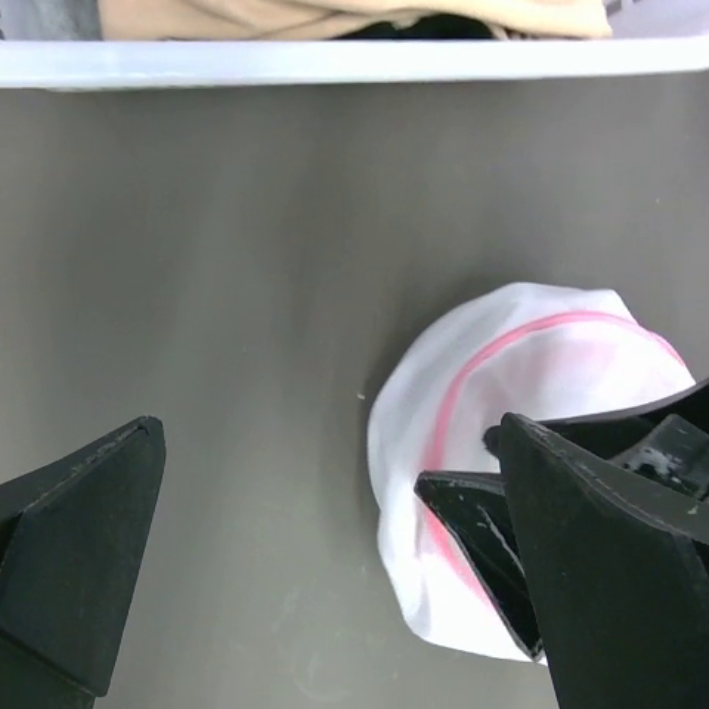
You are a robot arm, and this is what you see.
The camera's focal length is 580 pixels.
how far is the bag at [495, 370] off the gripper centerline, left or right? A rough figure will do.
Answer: 8 centimeters right
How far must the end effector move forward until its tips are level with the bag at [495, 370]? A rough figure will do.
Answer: 9 centimeters
